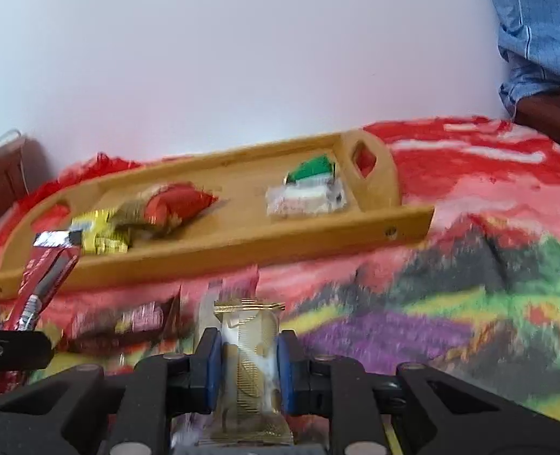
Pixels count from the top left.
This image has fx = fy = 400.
Question: From where this photo was taken, how far away is pixel x=163, y=35?
Answer: 64.6 centimeters

Question: Camera-to-pixel x=431, y=282 range?
Answer: 22.6 centimeters

Question: For the small cream-and-gold patterned wrapped packet at x=250, y=355 and pixel x=502, y=409, which is farther from the camera?
Answer: the small cream-and-gold patterned wrapped packet at x=250, y=355

Question: Tell me the distance from the viewpoint to pixel x=99, y=331.
Answer: 22.1 centimeters

Question: Which is nearer to the camera, would you say: pixel x=282, y=55 or pixel x=535, y=171?
Answer: pixel x=535, y=171

Question: So how far away from us is pixel x=552, y=42 in this picture?
Answer: 50.6 centimeters

